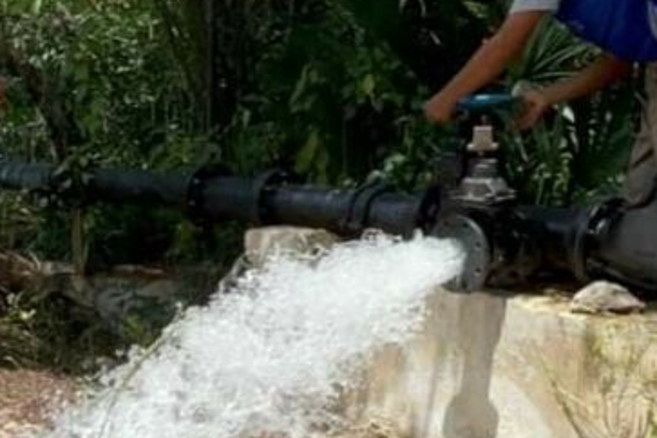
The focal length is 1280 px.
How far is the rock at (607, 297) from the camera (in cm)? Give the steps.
Endpoints: (569, 304), (645, 304)
True size ≈ 19.8 cm
Size in pixels = 645 − 569 = 76 px
Distance = focal length × true size ÷ size in pixels = 1280 × 19.8 ÷ 76 = 333.5 cm
